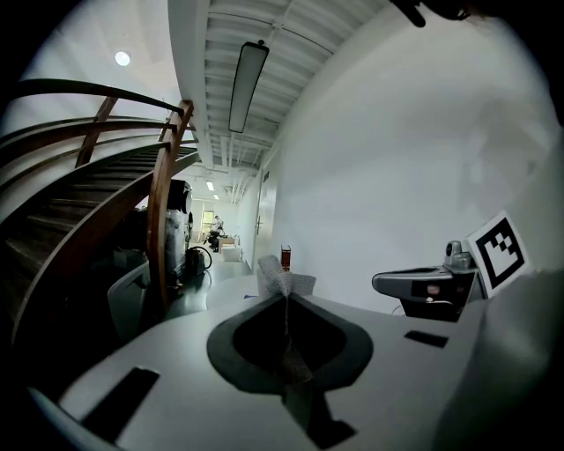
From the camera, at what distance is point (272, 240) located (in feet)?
4.756

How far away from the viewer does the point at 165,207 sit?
1069 millimetres

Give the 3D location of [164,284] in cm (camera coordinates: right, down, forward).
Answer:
(-127.8, 60.0, 107.4)

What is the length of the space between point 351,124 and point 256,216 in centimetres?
197.6

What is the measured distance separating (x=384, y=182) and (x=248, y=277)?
2.796 ft

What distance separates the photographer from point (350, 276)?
0.530 metres

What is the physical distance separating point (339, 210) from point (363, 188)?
0.513 feet

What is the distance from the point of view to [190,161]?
1.905m

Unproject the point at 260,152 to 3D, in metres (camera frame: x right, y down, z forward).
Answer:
(-0.471, -1.482, 2.399)

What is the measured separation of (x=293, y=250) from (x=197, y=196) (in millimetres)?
4361

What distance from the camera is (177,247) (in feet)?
4.955

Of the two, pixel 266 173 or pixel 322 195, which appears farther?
pixel 266 173

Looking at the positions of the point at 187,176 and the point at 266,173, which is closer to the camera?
the point at 266,173

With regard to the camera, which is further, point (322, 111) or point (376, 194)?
point (322, 111)

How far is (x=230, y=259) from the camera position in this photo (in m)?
3.585

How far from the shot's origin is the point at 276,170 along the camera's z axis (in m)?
1.577

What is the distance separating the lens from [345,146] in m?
0.591
